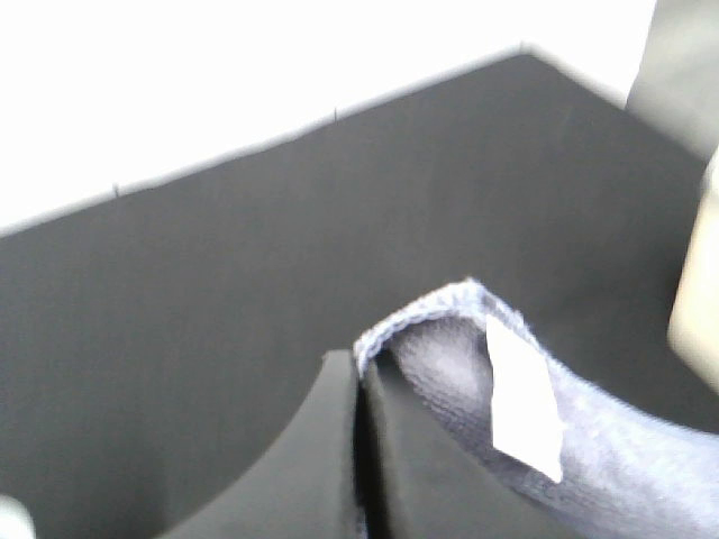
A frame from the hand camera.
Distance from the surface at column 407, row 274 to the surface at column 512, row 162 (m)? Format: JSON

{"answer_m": 0.279}

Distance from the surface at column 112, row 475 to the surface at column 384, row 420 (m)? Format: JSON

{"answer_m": 0.591}

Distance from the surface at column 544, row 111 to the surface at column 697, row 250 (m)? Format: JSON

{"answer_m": 0.487}

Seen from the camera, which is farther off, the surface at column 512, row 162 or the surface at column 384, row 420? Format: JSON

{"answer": "surface at column 512, row 162"}

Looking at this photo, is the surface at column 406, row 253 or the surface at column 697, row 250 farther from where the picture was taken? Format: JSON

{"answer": "surface at column 406, row 253"}

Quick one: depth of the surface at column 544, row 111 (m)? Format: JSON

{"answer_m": 0.935}

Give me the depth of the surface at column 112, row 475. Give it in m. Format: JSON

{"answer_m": 0.577}

